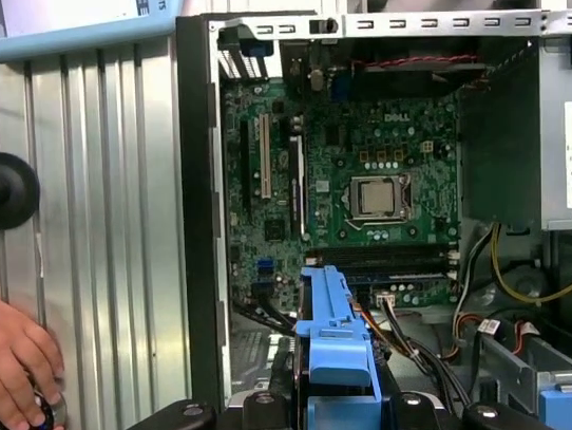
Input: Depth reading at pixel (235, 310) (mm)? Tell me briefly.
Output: Depth: 420 mm.
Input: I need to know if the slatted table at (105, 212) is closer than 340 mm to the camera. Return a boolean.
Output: False
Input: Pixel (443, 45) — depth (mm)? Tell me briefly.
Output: Approximately 287 mm.
